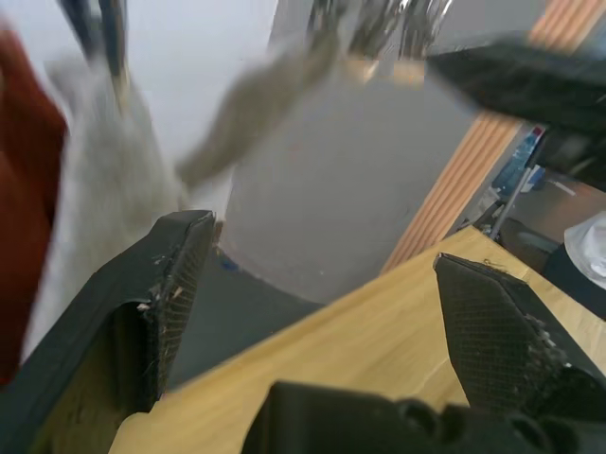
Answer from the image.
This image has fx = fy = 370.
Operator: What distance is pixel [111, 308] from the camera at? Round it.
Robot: approximately 0.06 meters
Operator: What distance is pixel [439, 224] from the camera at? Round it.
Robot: approximately 0.56 meters
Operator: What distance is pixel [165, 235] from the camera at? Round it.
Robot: approximately 0.08 meters
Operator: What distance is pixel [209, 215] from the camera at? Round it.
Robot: approximately 0.10 meters
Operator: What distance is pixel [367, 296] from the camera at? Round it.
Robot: approximately 0.42 meters
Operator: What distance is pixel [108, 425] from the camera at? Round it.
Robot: approximately 0.06 meters
